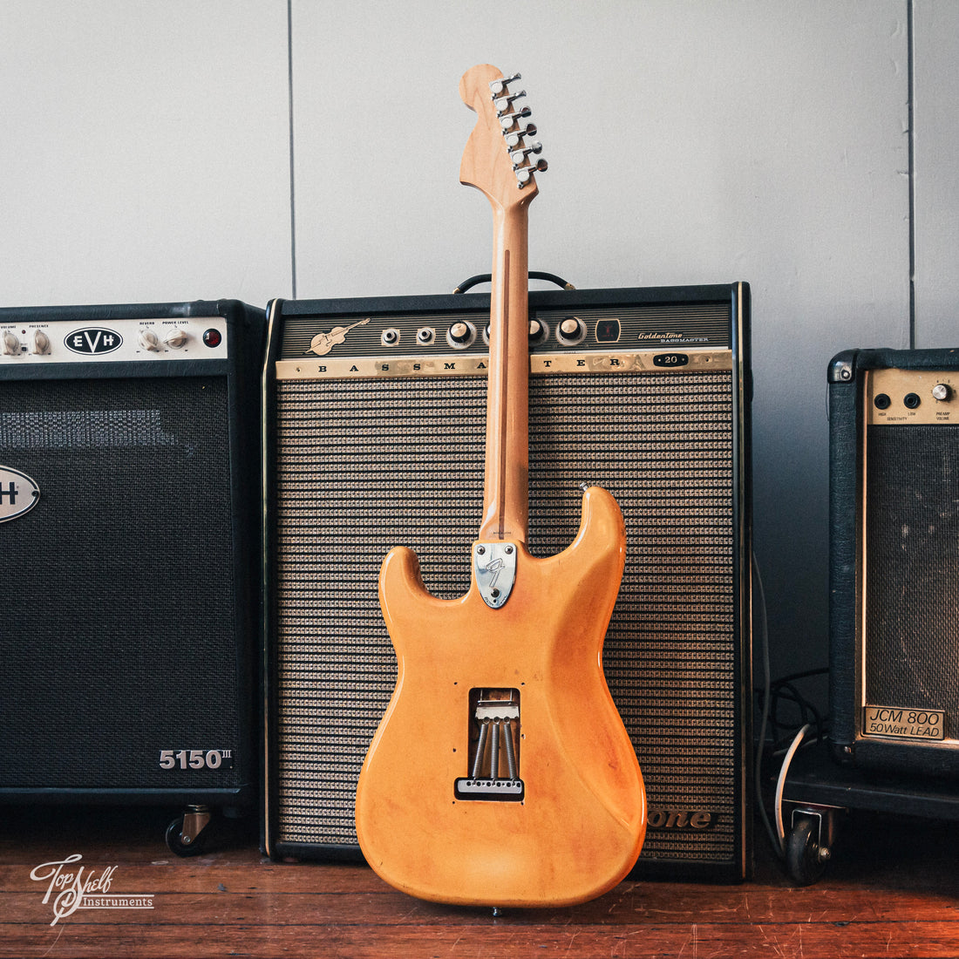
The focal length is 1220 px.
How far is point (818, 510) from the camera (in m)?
1.768
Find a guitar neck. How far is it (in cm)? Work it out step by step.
Position in the image: (508, 381)
Edges: (502, 539), (514, 188)
Apparent size = √((514 − 502)² + (539 − 188)²) = 351 px
Actual size ≈ 41.2 cm
Depth = focal length × actual size ÷ apparent size = 1220 × 41.2 ÷ 351 = 143.2 cm
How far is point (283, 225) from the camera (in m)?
1.876
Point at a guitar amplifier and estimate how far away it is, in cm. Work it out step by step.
Position in the image: (425, 495)
Edges: (268, 447), (747, 610)
Apparent size = √((747 − 268)² + (610 − 447)²) = 506 px
Actual size ≈ 61.0 cm
Depth = focal length × actual size ÷ apparent size = 1220 × 61.0 ÷ 506 = 147.1 cm
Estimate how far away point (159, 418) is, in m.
1.495
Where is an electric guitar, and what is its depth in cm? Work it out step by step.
Position in the image: (506, 646)
Edges: (499, 905), (511, 77)
Apparent size = √((511 − 499)² + (905 − 77)²) = 828 px
Actual size ≈ 91.2 cm
Depth = focal length × actual size ÷ apparent size = 1220 × 91.2 ÷ 828 = 134.4 cm
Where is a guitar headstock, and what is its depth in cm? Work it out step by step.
Position in the image: (499, 138)
Edges: (486, 64), (511, 203)
Apparent size = √((511 − 486)² + (203 − 64)²) = 141 px
Actual size ≈ 17.5 cm
Depth = focal length × actual size ÷ apparent size = 1220 × 17.5 ÷ 141 = 151.4 cm
